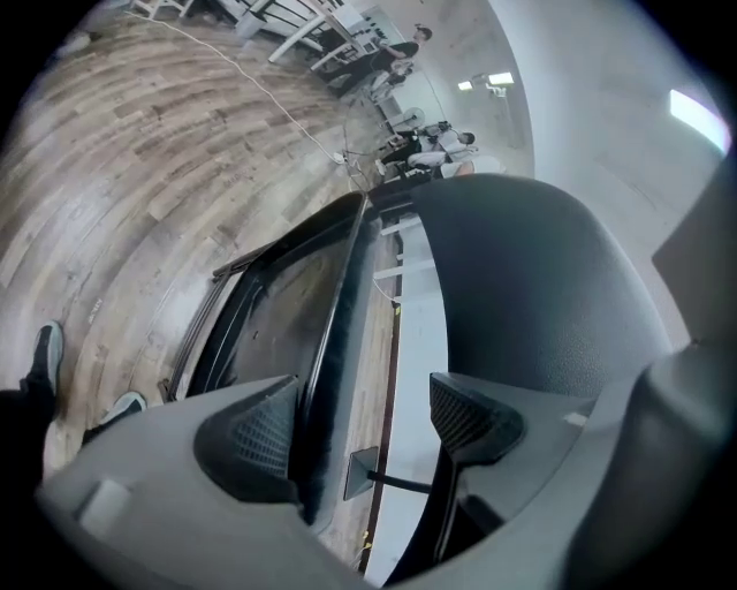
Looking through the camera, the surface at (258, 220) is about 0.8 m away.
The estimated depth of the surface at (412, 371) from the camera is 1.6 m.
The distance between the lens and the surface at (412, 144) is 2.3 m.
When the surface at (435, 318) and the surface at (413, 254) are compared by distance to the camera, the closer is the surface at (435, 318).
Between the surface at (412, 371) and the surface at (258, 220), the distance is 1.8 m.
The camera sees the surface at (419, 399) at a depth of 1.4 m.
